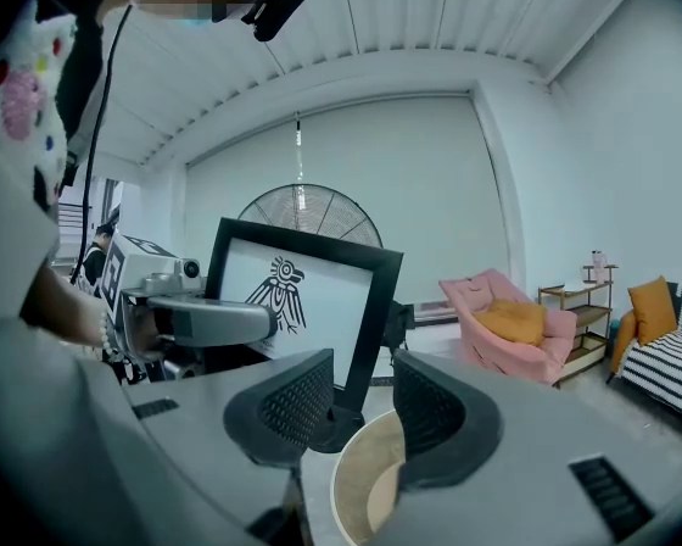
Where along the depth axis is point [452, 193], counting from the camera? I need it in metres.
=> About 1.23 m from the camera.
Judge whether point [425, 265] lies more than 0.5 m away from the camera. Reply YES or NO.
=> YES
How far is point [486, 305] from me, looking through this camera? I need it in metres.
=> It's about 0.99 m away.
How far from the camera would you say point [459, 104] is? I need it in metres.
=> It's 1.11 m away.
